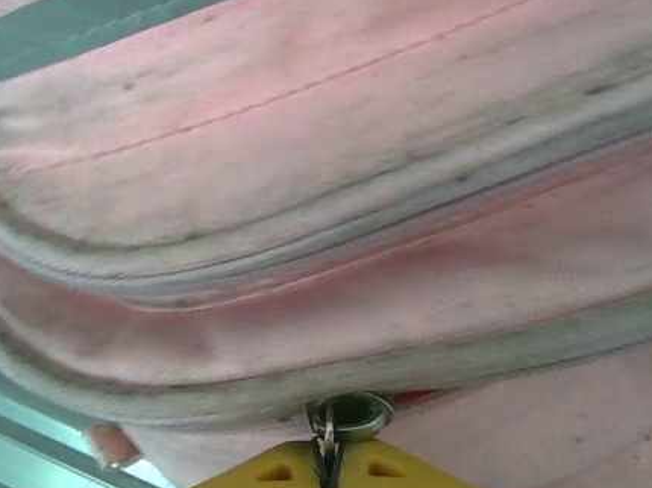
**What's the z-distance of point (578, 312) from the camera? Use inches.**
~4.3 in

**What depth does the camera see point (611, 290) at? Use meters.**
~0.110 m

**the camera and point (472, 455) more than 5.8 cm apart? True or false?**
true

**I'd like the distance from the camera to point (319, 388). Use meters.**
~0.110 m

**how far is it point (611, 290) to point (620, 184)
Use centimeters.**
~2.1 cm

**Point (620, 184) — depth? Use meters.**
~0.114 m

